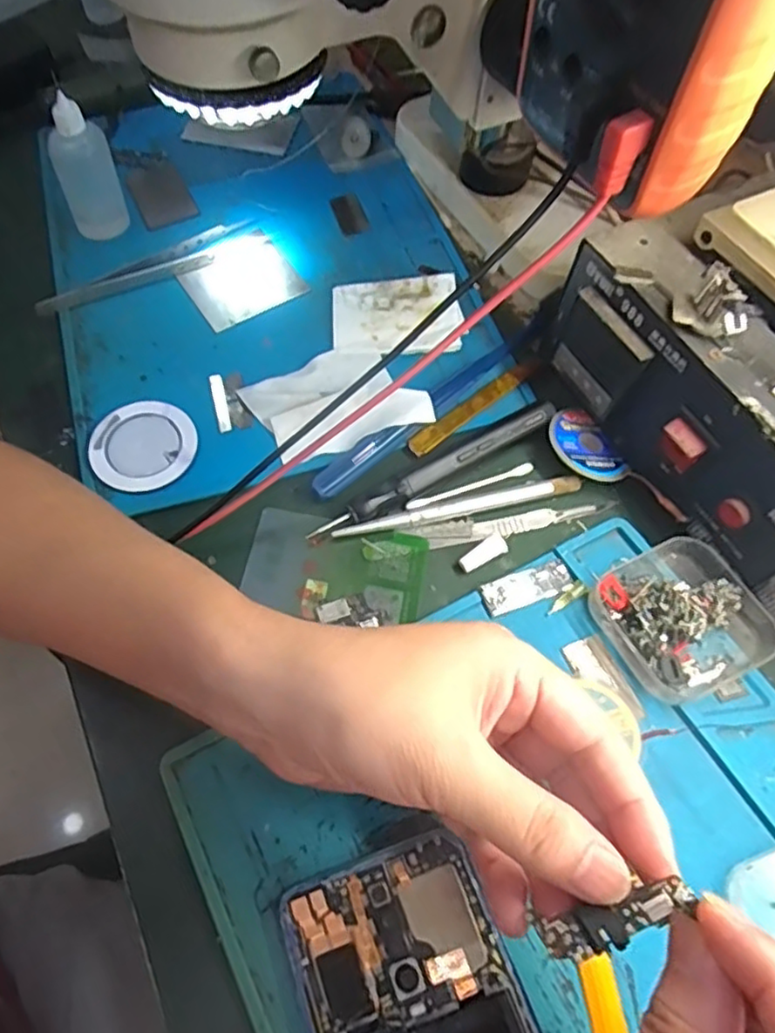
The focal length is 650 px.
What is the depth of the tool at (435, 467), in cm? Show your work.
Edge pixels: (310, 539), (550, 404)
True size parallel to the image plane ≈ 14.0 cm
Apparent size = √((550 - 310)² + (539 - 404)²) = 275 px
Distance from the camera = focal length × true size / apparent size = 650 × 14.0 / 275 = 33.1 cm
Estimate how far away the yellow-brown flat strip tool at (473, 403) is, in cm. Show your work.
Edge pixels: (411, 451), (533, 360)
True size parallel to the image plane ≈ 8.4 cm
Apparent size = √((533 - 411)² + (451 - 360)²) = 152 px
Distance from the camera = focal length × true size / apparent size = 650 × 8.4 / 152 = 35.9 cm
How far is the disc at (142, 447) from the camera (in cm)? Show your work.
Edge pixels: (86, 448), (197, 448)
True size parallel to the image plane ≈ 6.0 cm
Apparent size = 197 - 86 = 111 px
Distance from the camera = focal length × true size / apparent size = 650 × 6.0 / 111 = 35.1 cm
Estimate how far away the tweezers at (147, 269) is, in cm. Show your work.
Edge pixels: (39, 315), (254, 223)
True size parallel to the image plane ≈ 14.8 cm
Apparent size = √((254 - 39)² + (315 - 223)²) = 234 px
Distance from the camera = focal length × true size / apparent size = 650 × 14.8 / 234 = 41.1 cm
